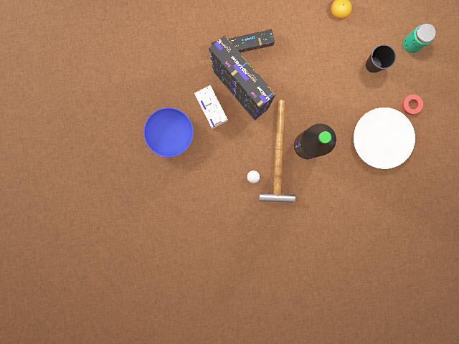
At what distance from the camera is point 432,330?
65.60 inches

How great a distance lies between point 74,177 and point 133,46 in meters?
0.453

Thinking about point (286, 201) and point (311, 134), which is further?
point (286, 201)

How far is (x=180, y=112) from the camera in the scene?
5.394 ft

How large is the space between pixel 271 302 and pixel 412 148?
2.147 ft

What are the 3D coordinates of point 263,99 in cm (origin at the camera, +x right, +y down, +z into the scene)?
(9.0, -18.9, 139.3)

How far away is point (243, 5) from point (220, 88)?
27.6 cm

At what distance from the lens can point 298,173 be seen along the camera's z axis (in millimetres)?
1676

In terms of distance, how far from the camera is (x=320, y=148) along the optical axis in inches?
55.67

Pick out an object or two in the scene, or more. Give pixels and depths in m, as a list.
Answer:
- bottle (315,141): 1.404 m
- hammer (278,161): 1.652 m

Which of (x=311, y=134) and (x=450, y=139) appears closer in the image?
(x=311, y=134)

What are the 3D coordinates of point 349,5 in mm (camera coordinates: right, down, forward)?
(370, -514, 1633)

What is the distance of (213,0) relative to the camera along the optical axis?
168.8 centimetres

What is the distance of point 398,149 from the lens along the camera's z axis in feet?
5.483

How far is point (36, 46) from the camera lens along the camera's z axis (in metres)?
1.685

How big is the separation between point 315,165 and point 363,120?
7.95 inches

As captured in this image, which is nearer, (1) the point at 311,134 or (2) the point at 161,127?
(1) the point at 311,134

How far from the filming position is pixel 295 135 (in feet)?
5.508
